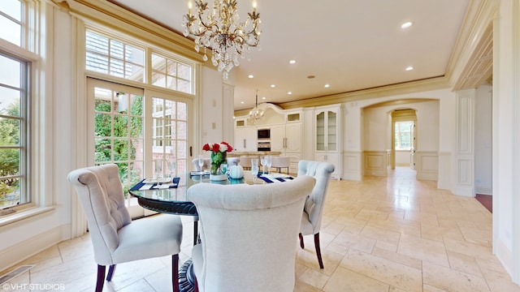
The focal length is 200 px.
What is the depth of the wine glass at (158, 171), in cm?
170.1
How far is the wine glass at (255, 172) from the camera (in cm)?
181.6
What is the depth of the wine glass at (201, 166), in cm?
209.0
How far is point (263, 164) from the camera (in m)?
2.106
